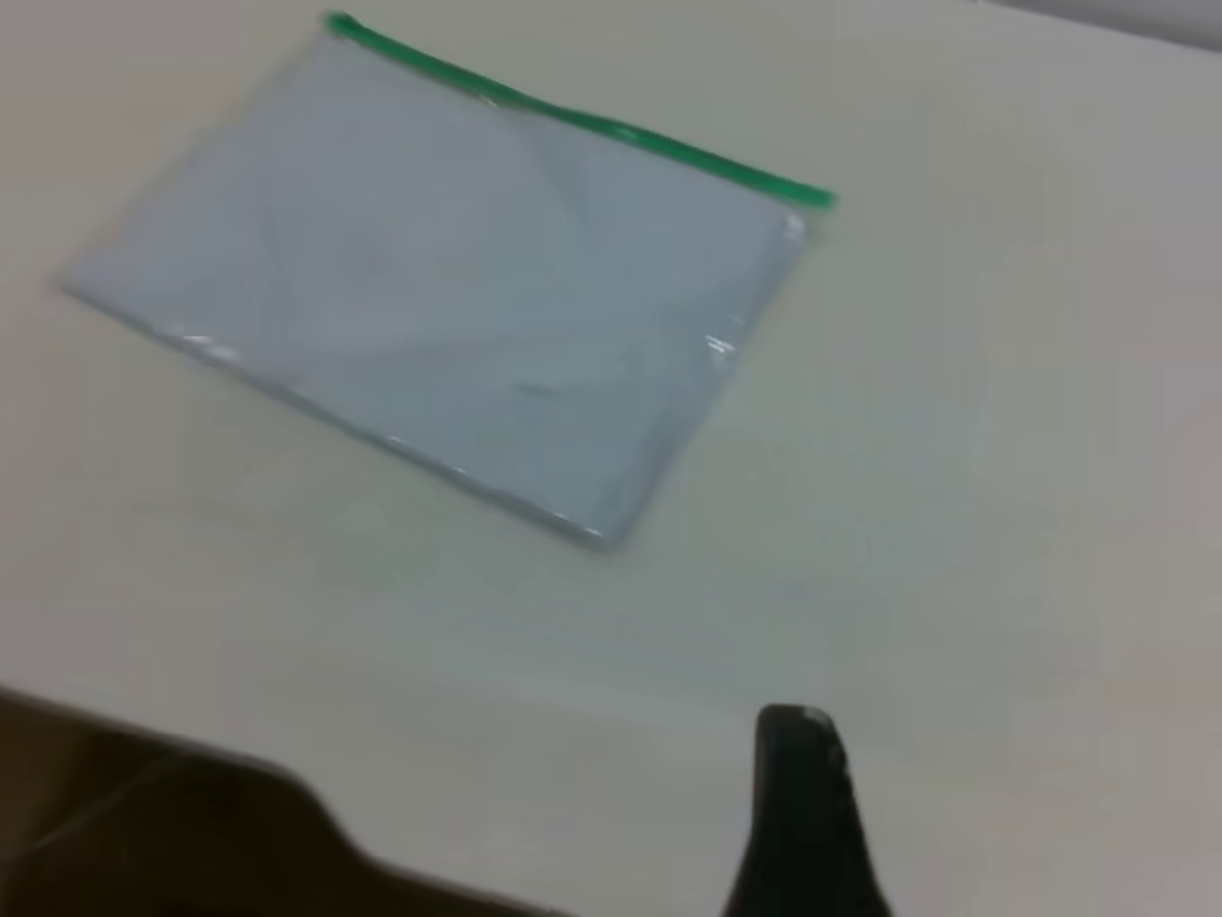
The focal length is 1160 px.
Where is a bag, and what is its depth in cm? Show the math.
Pixel: (461, 287)
Opposite edges: (214, 135), (726, 378)
Apparent size = √((726 − 214)² + (378 − 135)²) = 567 px
Physical size ≈ 30.9 cm
Depth = focal length × physical size / apparent size = 1160 × 30.9 / 567 = 63.2 cm
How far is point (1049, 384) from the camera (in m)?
0.568
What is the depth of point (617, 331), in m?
0.575
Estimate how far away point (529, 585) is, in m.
0.503
